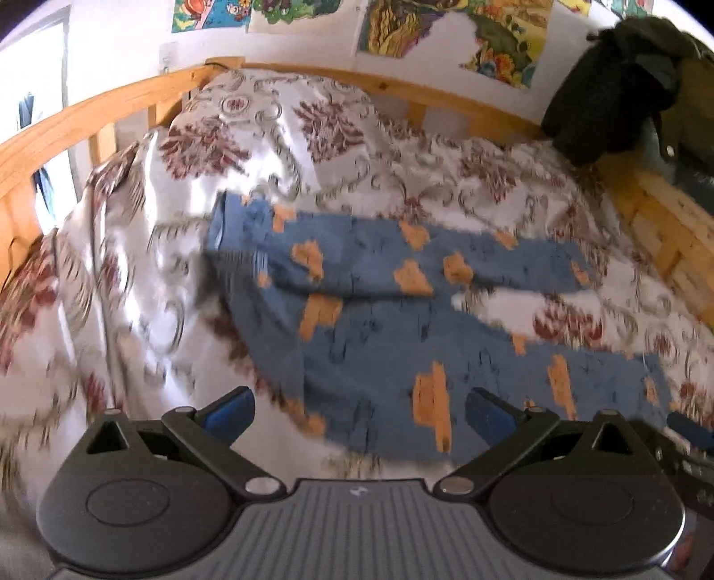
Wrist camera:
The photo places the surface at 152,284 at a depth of 9.3 inches.
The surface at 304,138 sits 21.0 inches from the camera.
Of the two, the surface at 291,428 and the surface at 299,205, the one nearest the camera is the surface at 291,428.
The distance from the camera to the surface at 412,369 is 12.2 inches.
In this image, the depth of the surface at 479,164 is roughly 25.8 inches.
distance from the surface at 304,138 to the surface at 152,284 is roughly 16.5 inches
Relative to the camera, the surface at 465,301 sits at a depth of 15.9 inches.
